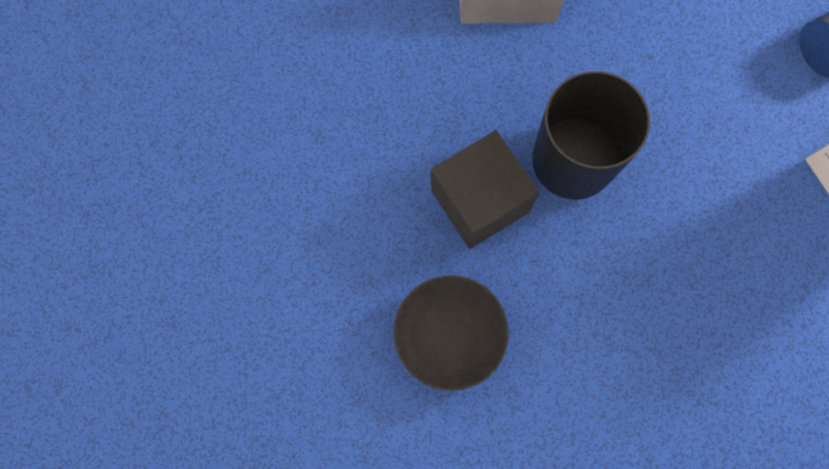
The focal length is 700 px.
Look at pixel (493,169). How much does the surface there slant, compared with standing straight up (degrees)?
90 deg.
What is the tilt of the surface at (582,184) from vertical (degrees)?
2 deg.
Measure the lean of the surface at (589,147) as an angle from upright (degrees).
90 deg.
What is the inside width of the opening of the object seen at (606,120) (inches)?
2.6 in.
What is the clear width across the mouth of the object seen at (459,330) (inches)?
3.1 in.
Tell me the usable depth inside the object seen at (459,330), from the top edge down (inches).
0.8 in.
